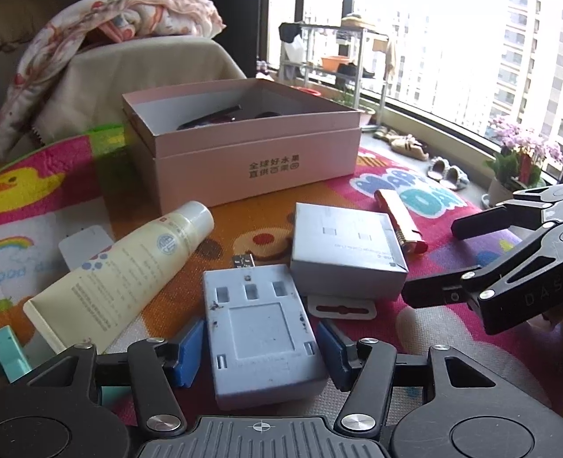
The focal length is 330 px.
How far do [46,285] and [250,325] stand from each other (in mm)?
143

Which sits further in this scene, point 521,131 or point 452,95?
point 452,95

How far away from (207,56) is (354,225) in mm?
419

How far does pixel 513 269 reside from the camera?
0.445 ft

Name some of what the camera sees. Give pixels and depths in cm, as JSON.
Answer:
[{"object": "grey plastic adapter block", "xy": [262, 331], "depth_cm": 14.2}, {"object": "cream tube", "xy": [118, 273], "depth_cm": 15.8}, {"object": "teal clip", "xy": [1, 360], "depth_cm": 9.7}, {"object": "open pink box", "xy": [251, 141], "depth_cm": 25.2}]

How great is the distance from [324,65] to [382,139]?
0.721 meters

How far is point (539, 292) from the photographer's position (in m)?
0.109

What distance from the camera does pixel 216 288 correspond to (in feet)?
0.541

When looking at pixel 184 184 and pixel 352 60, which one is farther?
pixel 352 60

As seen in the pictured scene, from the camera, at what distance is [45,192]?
0.275 meters

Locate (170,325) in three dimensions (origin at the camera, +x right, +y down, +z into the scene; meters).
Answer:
(-0.060, 0.052, 0.165)

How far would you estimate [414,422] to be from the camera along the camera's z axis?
57 millimetres

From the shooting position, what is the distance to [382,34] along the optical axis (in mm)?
1888

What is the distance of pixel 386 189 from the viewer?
316 mm

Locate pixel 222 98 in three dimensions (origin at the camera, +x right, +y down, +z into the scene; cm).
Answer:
(-7.7, -17.4, 41.2)

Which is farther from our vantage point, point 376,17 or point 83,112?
point 376,17

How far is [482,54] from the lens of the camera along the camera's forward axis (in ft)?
5.636

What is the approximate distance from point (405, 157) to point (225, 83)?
1782mm
